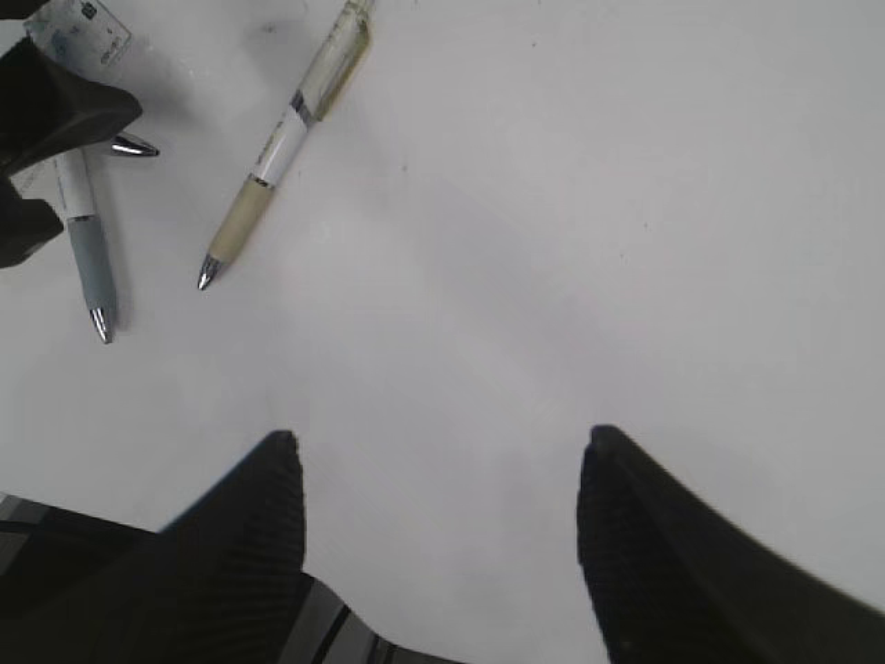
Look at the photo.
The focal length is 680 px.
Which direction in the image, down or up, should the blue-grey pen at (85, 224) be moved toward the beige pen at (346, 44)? Up.
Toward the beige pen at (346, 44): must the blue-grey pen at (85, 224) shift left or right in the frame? Right.
